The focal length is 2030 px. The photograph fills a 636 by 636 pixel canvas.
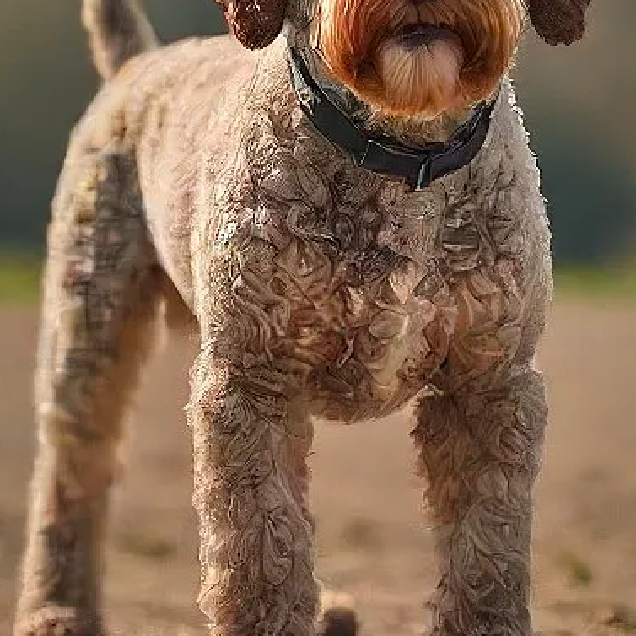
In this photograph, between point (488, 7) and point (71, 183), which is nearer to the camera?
point (488, 7)

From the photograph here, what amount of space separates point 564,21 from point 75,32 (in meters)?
19.0

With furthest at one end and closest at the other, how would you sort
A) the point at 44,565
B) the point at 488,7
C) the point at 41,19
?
the point at 41,19 > the point at 44,565 > the point at 488,7

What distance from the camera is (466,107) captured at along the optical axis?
4.53 m

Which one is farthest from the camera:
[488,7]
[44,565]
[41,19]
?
[41,19]

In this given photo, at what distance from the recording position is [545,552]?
28.6 ft

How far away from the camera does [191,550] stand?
8934mm

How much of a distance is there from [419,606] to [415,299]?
294 centimetres

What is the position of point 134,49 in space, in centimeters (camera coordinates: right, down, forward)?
(-61, -89, 669)

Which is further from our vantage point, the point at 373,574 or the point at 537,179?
the point at 373,574

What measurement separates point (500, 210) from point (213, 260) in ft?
2.28

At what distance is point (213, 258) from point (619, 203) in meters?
19.8

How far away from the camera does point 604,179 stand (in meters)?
23.9

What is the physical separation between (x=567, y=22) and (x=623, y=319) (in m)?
14.1

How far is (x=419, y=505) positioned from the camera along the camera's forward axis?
5183 mm

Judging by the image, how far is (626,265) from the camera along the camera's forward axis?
2379 cm

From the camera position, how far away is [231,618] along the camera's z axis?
4819 mm

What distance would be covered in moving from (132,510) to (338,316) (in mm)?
5580

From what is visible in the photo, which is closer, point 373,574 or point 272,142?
point 272,142

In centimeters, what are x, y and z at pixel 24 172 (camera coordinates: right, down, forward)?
(-352, -174, 2426)

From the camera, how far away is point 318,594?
16.1 feet

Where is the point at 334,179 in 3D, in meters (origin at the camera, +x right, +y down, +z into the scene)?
(0.04, -0.32, 4.73)

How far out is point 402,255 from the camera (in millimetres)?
4693
